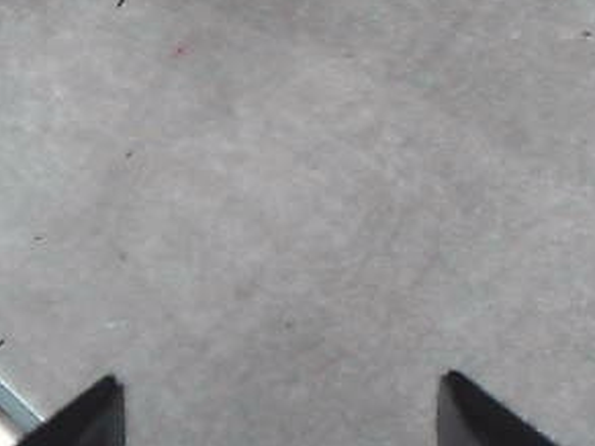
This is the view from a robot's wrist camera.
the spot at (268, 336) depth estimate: 0.324 m
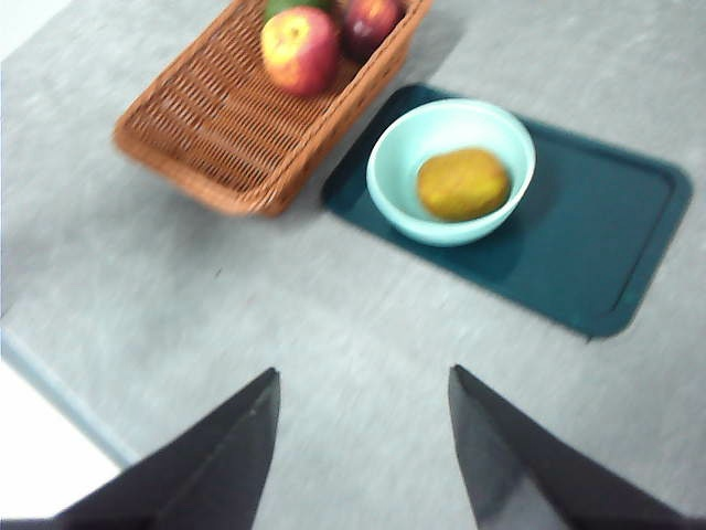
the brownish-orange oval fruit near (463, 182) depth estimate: 0.373 m
